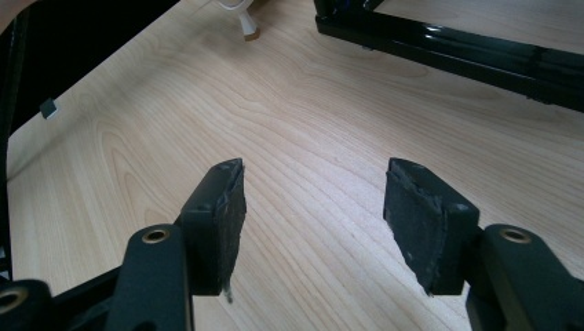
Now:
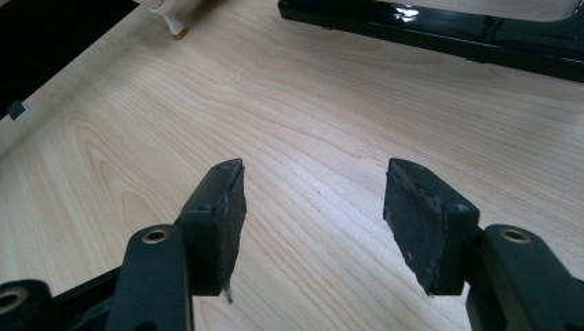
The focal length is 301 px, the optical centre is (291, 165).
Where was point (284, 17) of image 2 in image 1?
[321, 32]
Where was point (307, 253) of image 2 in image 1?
[339, 305]
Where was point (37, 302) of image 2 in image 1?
on the gripper
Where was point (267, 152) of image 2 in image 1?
[299, 182]
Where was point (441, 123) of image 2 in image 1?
[496, 171]
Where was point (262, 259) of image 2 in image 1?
[289, 305]
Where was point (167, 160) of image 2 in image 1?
[192, 179]
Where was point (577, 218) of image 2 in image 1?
out of view
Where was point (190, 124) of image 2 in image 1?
[218, 142]
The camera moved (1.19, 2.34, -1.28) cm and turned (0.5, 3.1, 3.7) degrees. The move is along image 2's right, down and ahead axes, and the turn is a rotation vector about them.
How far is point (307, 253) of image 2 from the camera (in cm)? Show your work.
Match in image 1: (339, 305)
Lens distortion: small
Without the rotation = (339, 305) rotated by (-0.5, -3.1, -3.7) degrees = (332, 304)
Disparity in y = 304 - 253 = 51 px
Pixels from centre = 304 - 165 = 139 px
Depth = (focal length * move down - pixels from centre * move ahead) / disparity = (301 * 2.34 - 139 * (-1.28)) / 51 = (704.34 - (-177.92)) / 51 = 882.26 / 51 = 17.3 cm
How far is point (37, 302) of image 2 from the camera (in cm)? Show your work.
Match in image 1: it moves with the camera, so can't triangulate
Depth by eye ~ 5.2 cm
